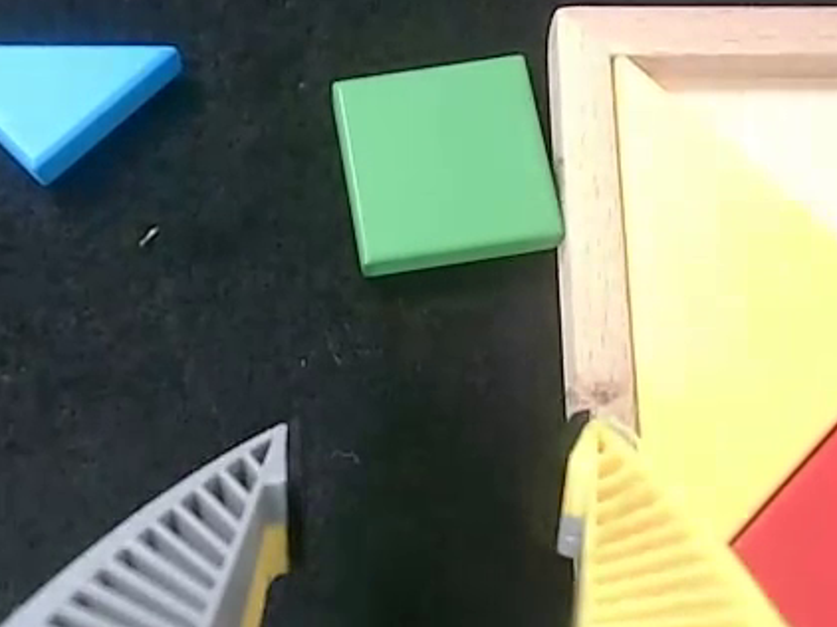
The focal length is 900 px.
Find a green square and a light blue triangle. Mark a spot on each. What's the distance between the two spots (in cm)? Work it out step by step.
Green square: pixel (447, 161), depth ~ 15.5 cm
Light blue triangle: pixel (52, 94), depth ~ 15.9 cm
Offset in the image plane ~ 7.0 cm
Depth offset = 15.9 - 15.5 = 0.4 cm
Straight-line distance = sqrt(offset in the image plane**2 + depth offset**2) = sqrt(7.0**2 + 0.4**2) = 7.0 cm
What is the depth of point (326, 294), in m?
0.158
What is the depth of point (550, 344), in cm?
15.6
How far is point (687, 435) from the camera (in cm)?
14.6
